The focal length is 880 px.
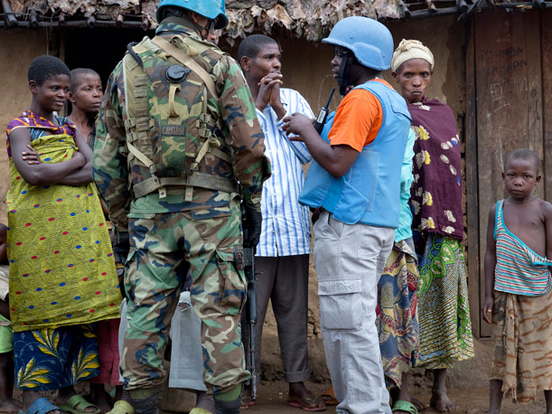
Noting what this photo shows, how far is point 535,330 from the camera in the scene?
14.9 feet

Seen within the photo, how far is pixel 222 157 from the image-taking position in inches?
152

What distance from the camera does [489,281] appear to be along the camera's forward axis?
465 cm

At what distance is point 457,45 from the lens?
6.22 meters

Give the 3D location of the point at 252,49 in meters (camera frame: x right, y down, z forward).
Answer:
(-0.13, -0.86, 4.76)

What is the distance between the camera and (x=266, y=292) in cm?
479

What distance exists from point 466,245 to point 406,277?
1.72m

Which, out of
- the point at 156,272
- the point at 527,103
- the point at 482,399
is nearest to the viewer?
the point at 156,272

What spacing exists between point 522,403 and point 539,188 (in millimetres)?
1989

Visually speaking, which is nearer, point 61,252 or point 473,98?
point 61,252

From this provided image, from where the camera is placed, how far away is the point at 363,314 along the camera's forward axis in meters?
3.99

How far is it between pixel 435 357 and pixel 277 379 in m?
1.19

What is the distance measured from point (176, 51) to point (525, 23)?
342 centimetres

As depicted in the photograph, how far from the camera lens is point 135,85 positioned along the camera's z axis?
12.4 ft

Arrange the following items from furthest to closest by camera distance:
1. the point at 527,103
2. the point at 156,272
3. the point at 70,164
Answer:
the point at 527,103 → the point at 70,164 → the point at 156,272

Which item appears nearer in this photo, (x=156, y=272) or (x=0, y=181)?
(x=156, y=272)

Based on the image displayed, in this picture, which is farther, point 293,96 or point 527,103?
point 527,103

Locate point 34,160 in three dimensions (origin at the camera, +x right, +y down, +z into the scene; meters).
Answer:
(-1.24, -0.24, 4.47)

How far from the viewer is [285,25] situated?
5530 millimetres

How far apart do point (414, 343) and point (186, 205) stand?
159cm

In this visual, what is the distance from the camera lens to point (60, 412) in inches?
182

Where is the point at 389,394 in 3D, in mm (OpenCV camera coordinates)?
(603, 995, 4690)

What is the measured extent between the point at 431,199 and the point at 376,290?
2.87 feet
